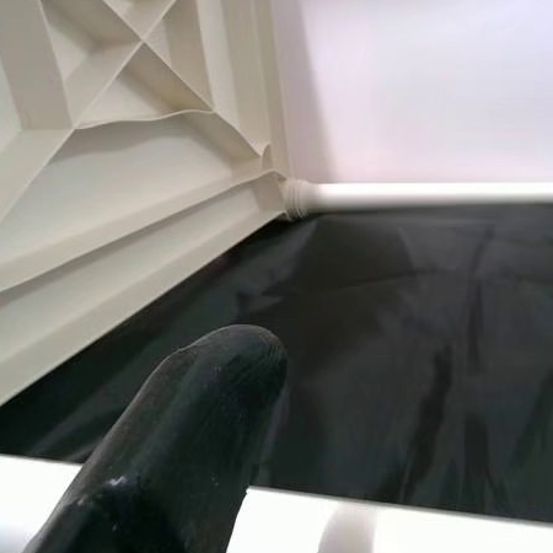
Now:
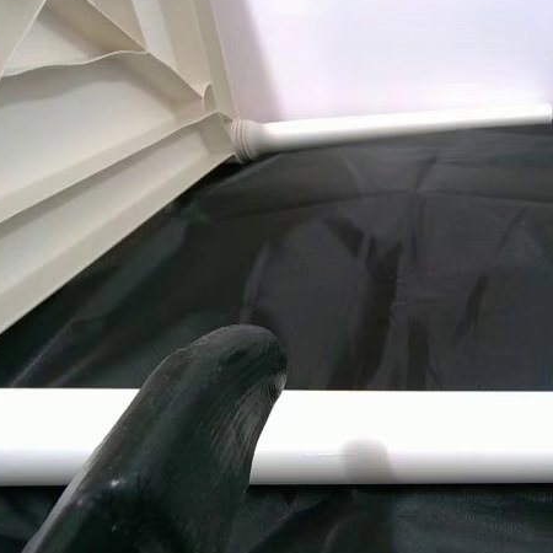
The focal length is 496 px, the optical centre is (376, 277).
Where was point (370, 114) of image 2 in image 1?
[423, 182]
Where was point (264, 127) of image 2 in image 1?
[317, 187]
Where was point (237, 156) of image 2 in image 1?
[287, 214]
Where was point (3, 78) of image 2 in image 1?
[75, 130]
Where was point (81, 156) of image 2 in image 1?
[138, 208]
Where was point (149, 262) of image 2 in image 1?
[191, 321]
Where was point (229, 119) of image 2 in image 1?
[283, 178]
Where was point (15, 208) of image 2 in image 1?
[66, 257]
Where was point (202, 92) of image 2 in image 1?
[260, 151]
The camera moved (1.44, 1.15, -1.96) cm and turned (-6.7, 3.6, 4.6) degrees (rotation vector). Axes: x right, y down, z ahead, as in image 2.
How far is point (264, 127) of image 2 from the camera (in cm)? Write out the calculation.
In image 1: (317, 187)
Lens distortion: small
Corrected for the turn = (317, 187) rotated by (6.7, -3.6, -4.6) degrees = (273, 131)
Parallax in x = 273 - 264 = 9 px, too small to triangulate
Depth by eye ≈ 61.6 cm
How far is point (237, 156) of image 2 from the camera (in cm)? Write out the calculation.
In image 1: (287, 214)
Lens distortion: small
Corrected for the turn = (287, 214) rotated by (6.7, -3.6, -4.6) degrees = (245, 162)
Parallax in x = 245 - 237 = 8 px, too small to triangulate
Depth by eye ≈ 60.2 cm
